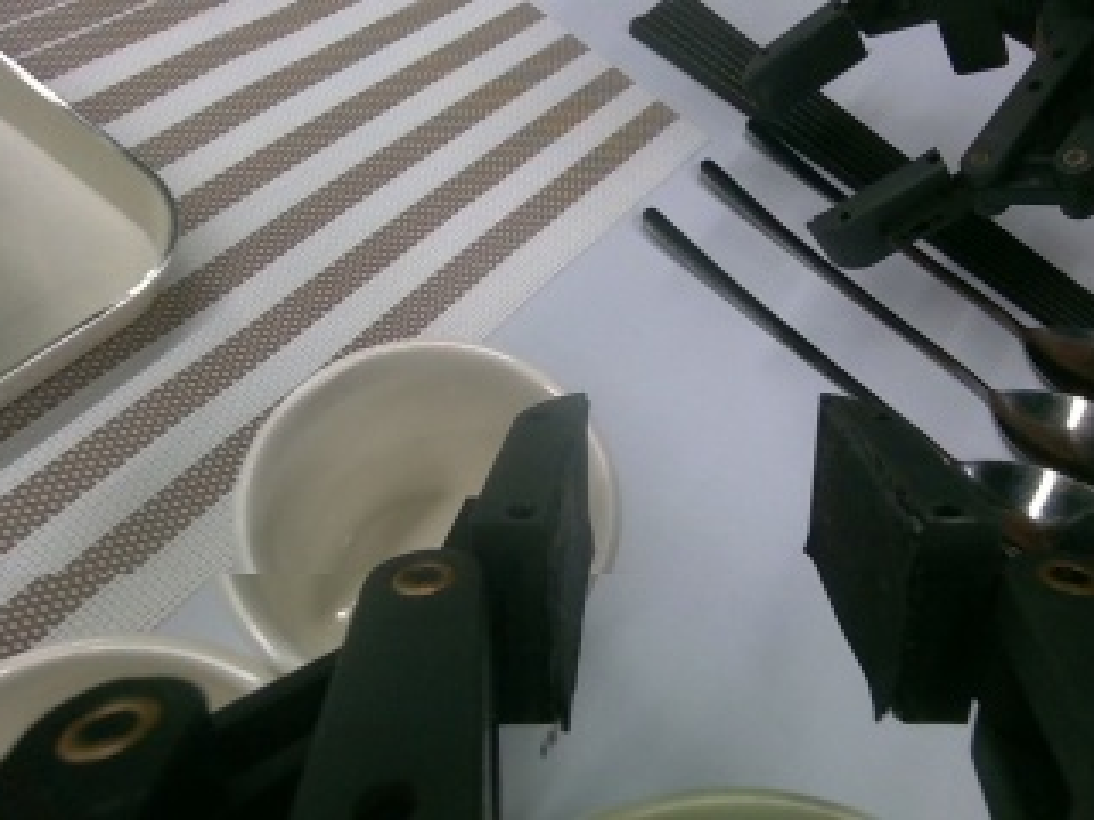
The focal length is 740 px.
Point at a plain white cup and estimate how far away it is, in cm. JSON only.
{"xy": [377, 442], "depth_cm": 15.2}
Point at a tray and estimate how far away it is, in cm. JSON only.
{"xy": [59, 244], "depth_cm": 19.3}
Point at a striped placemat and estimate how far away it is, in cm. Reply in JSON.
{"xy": [398, 145], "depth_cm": 24.3}
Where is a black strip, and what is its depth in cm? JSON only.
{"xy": [842, 141], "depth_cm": 30.1}
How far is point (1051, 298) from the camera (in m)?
0.289
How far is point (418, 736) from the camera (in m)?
0.053
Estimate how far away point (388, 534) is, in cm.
17.8
